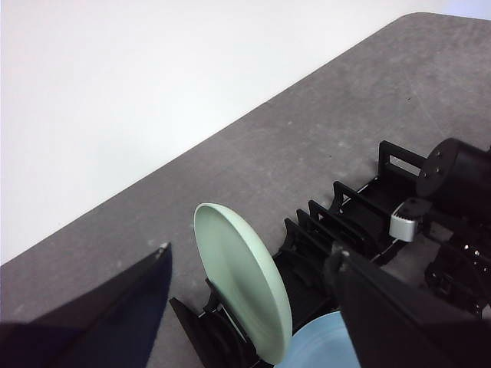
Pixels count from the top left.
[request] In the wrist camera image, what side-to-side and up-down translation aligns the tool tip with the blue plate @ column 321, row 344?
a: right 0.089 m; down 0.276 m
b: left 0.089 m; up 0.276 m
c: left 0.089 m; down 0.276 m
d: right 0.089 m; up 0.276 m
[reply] a
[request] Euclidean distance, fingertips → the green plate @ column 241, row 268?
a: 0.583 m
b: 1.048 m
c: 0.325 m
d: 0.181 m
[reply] c
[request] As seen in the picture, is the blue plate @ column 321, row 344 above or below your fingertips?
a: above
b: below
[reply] b
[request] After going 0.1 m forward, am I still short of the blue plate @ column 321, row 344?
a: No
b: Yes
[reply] b
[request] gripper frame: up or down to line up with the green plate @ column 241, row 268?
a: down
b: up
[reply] a
